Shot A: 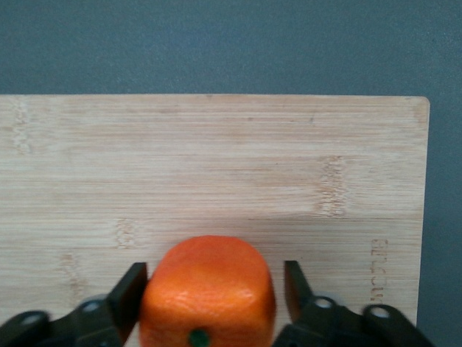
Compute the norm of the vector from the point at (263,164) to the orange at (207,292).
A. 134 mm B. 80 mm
B
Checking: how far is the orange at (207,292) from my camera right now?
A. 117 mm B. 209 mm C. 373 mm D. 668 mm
A
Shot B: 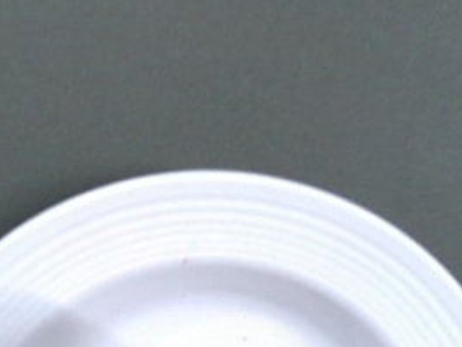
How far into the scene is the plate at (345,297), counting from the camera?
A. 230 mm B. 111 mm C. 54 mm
A
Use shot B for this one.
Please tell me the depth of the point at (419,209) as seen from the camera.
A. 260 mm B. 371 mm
A
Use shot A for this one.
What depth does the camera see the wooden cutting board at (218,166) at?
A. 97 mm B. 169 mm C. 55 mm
B
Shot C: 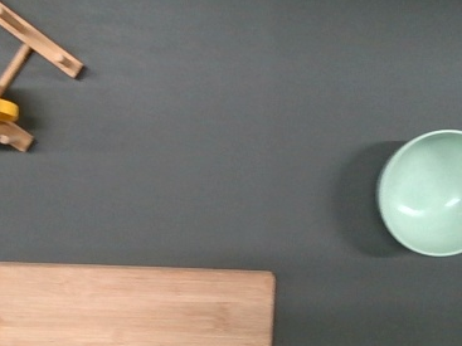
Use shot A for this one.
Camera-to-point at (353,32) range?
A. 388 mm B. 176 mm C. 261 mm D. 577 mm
B
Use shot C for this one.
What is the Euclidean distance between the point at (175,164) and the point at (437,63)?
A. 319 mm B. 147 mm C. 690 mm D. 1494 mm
A
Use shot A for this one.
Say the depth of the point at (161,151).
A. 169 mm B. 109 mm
A
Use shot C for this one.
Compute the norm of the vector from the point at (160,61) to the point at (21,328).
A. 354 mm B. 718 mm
A
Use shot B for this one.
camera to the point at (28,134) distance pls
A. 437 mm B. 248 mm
B
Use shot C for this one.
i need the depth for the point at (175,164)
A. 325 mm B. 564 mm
B
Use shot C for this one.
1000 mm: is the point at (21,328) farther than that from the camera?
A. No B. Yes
A
